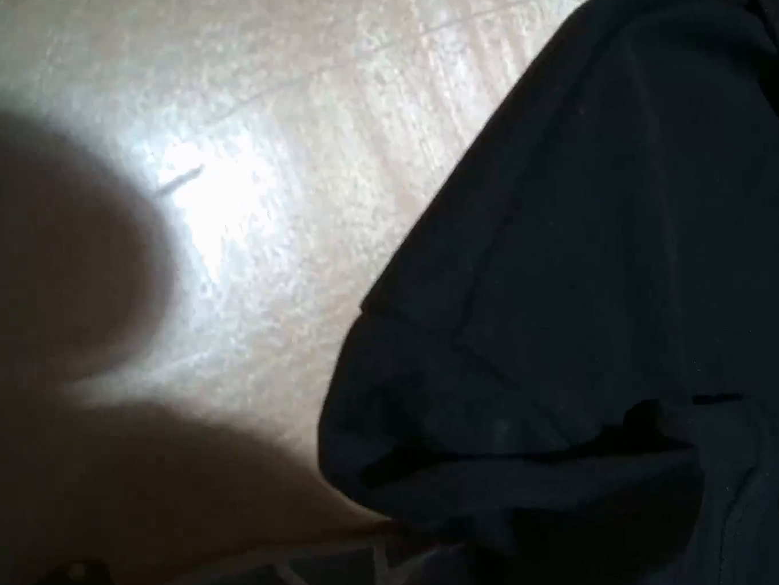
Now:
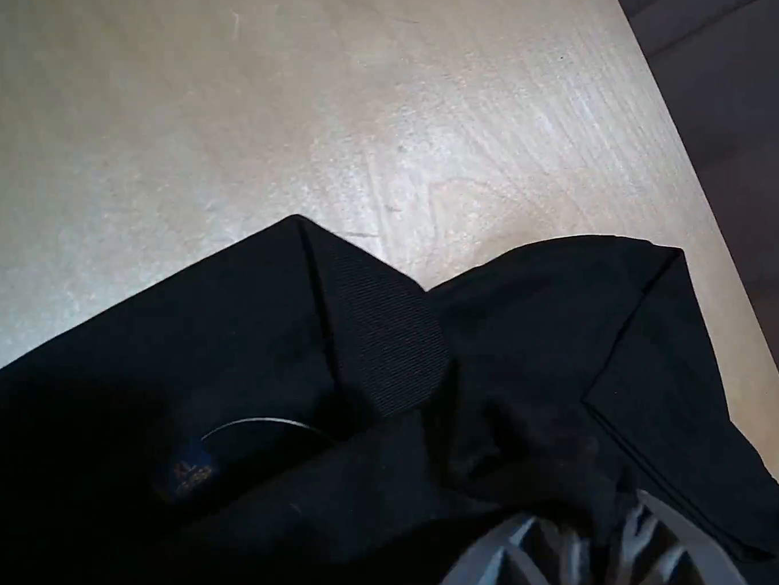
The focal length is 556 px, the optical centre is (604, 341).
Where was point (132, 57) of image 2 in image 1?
out of view
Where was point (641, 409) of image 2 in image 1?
out of view
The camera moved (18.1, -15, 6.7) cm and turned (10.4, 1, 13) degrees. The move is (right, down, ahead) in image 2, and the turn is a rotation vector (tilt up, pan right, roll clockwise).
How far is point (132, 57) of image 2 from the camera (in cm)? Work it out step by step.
In image 1: out of view, so can't triangulate
Estimated depth ≈ 14.9 cm
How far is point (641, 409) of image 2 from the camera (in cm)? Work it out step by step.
In image 1: out of view, so can't triangulate
Estimated depth ≈ 28.7 cm
